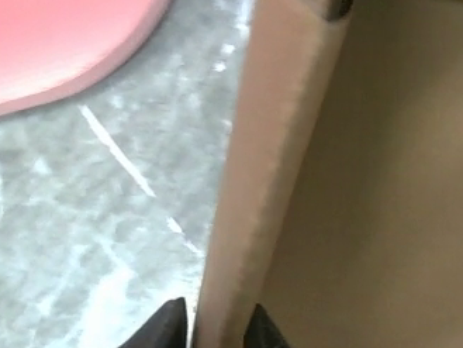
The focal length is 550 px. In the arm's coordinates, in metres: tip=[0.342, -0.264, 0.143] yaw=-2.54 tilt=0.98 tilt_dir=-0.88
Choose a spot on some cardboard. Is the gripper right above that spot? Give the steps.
Cardboard: pixel (452, 213)
Where the gripper would land: (258, 309)
Error right in the image: about 0.068 m
Error up in the image: about 0.030 m
Image right, in the arm's axes = (cos(yaw), sin(yaw)) = (cos(-2.54), sin(-2.54)) = (-0.824, -0.566)
Image up, in the arm's axes = (-sin(yaw), cos(yaw)) = (0.566, -0.824)
Move = error right * image right + error up * image up = 0.068 * (-0.824, -0.566) + 0.030 * (0.566, -0.824) = (-0.039, -0.063) m
Goal = tip + move = (0.342, -0.264) + (-0.039, -0.063) = (0.303, -0.327) m
Distance to move = sqrt((-0.039)^2 + (-0.063)^2) = 0.074 m
Lined up (within 0.02 m)? 0.074 >= 0.02, so no
